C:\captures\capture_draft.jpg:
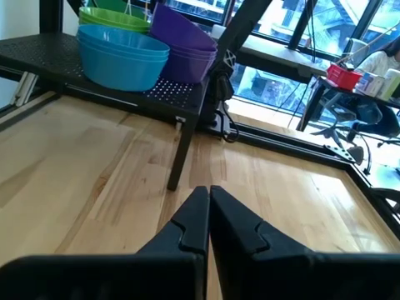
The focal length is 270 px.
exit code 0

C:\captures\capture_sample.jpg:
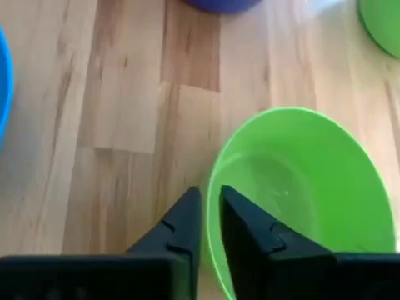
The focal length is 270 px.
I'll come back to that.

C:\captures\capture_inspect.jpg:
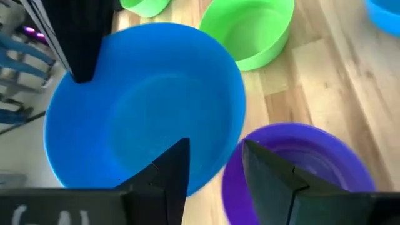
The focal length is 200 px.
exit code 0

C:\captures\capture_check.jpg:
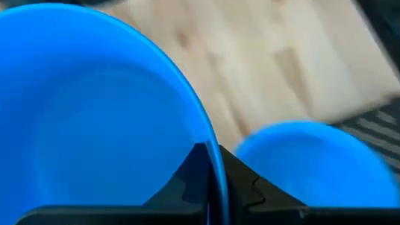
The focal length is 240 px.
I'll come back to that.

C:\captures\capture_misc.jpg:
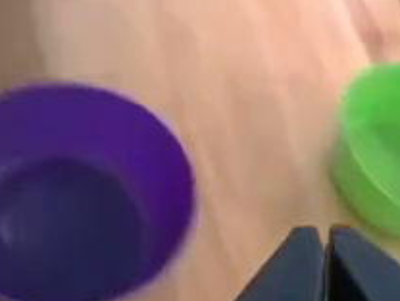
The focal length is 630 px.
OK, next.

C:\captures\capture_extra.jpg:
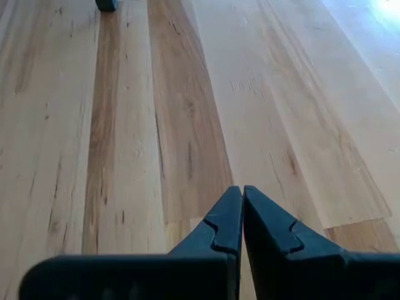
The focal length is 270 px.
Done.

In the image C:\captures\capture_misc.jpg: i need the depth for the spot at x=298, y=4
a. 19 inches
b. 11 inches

a

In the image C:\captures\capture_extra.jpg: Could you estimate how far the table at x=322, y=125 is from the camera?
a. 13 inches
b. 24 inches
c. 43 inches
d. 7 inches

d

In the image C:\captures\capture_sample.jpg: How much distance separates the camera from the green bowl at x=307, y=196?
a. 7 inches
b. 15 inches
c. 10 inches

a

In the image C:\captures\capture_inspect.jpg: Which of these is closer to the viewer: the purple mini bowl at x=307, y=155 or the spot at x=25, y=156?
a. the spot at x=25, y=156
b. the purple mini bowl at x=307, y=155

b

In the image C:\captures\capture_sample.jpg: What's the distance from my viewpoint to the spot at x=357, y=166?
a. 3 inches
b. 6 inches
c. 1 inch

b

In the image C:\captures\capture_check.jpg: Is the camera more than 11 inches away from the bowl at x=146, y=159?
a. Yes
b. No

b

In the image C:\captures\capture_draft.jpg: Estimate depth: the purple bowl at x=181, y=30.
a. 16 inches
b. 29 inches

a

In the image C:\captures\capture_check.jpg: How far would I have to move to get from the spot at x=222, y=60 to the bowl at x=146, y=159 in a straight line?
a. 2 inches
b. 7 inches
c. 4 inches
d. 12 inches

d

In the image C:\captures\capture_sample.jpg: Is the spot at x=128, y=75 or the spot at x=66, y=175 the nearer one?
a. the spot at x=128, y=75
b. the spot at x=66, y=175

b

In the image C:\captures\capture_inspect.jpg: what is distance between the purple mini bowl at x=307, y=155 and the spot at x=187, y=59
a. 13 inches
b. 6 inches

b

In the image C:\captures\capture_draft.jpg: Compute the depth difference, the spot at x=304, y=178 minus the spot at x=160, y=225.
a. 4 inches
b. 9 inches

b

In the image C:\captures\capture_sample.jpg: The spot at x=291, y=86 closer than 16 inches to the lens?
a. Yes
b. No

a

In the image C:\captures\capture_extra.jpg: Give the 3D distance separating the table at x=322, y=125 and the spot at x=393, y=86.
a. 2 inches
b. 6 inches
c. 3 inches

c

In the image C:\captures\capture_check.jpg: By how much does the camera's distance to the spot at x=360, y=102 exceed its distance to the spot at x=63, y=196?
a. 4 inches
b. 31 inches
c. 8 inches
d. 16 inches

c

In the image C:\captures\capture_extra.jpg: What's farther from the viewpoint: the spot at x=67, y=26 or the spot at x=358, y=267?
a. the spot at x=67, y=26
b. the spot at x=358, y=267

a

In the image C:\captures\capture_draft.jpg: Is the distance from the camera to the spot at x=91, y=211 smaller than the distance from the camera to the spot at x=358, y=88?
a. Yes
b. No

a

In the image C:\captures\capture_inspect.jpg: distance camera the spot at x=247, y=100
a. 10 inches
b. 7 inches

a

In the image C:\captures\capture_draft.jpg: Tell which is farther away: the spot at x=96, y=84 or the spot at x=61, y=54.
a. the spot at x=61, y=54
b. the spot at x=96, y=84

a

